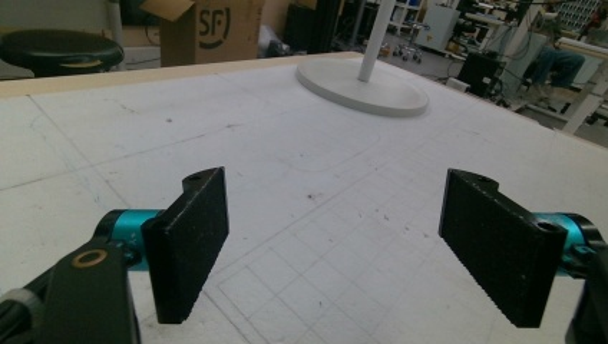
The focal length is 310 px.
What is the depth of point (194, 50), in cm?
162.0
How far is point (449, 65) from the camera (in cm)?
382.7
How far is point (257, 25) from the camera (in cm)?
194.8
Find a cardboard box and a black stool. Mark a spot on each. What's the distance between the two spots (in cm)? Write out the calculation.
Cardboard box: at (210, 27), depth: about 165.0 cm
Black stool: at (56, 53), depth: about 87.5 cm
Difference across the image: about 47.7 cm
Depth difference = 165.0 - 87.5 = 77.5 cm
Straight-line distance = sqrt(difference across the image^2 + depth difference^2) = sqrt(47.7^2 + 77.5^2) = 91.0 cm
